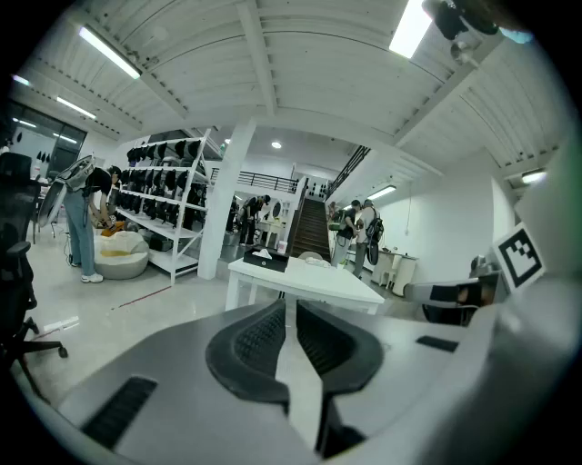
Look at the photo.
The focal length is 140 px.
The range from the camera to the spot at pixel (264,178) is 8.04 m.
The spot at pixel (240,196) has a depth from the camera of 8.22 m.
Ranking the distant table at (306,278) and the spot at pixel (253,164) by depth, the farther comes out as the spot at pixel (253,164).
